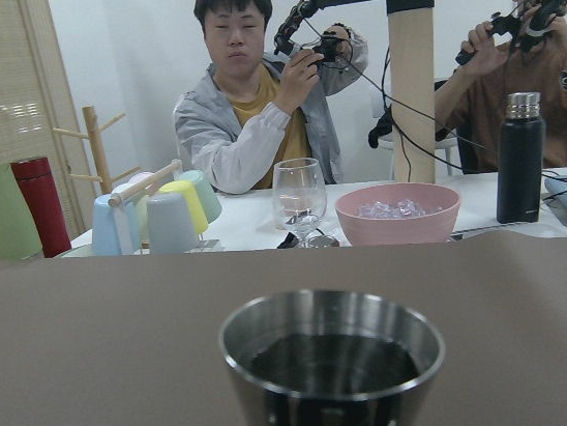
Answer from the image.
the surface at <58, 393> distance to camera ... 39.2 cm.
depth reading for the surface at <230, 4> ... 116.9 cm.
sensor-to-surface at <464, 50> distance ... 113.7 cm.
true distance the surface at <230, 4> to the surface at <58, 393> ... 101.4 cm.
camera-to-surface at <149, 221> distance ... 69.8 cm.
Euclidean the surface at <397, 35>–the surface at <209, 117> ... 52.7 cm.
